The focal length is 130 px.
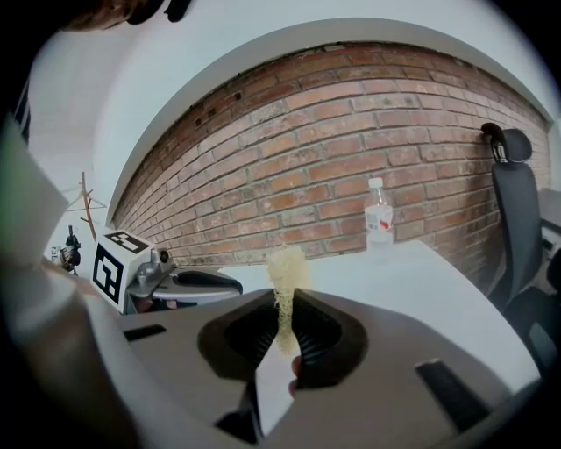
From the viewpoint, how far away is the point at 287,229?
1.438ft

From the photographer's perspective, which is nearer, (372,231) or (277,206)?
(372,231)

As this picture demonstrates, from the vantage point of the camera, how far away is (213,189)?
18.39 inches

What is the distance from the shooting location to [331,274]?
347 mm

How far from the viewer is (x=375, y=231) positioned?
28.1 centimetres

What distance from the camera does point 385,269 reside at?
0.934 ft

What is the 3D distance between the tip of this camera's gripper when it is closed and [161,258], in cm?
15.9

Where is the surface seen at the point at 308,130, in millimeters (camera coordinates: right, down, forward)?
(73, -268, 332)

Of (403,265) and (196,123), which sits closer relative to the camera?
(403,265)

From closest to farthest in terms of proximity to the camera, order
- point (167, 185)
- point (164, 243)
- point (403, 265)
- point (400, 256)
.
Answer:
point (403, 265) < point (400, 256) < point (167, 185) < point (164, 243)

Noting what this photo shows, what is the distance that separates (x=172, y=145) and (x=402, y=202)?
0.946m

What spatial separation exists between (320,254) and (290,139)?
378mm

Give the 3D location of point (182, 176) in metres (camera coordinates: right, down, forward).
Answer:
(-0.452, -0.209, 0.492)

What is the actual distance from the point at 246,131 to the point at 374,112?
1.298ft

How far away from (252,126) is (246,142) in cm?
5.5

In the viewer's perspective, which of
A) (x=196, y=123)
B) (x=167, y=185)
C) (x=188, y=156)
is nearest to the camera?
(x=196, y=123)

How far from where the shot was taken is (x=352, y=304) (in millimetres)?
63

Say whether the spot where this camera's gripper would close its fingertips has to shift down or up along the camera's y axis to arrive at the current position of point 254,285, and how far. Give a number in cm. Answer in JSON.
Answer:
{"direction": "down", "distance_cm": 14.5}

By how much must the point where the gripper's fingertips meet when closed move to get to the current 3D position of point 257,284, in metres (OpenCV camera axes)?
(-0.077, 0.142, 0.288)

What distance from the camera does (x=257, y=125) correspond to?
36.3 centimetres

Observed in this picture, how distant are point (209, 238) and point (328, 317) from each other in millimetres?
595

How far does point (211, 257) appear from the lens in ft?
1.894

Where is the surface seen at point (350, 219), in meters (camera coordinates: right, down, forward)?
(0.202, -0.011, 0.378)

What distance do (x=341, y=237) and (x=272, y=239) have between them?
234mm

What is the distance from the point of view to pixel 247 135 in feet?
1.236

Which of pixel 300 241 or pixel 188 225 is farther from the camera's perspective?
pixel 188 225

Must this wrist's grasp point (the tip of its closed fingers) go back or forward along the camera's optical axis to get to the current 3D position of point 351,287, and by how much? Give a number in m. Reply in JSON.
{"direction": "forward", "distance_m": 0.172}
